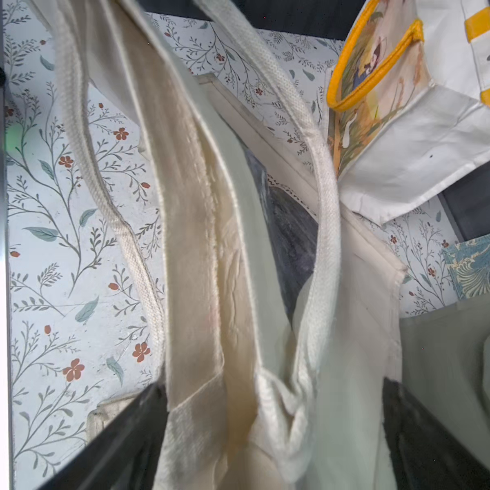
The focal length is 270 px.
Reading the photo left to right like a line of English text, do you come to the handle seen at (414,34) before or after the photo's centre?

After.

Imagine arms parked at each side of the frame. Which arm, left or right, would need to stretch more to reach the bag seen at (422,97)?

Left.

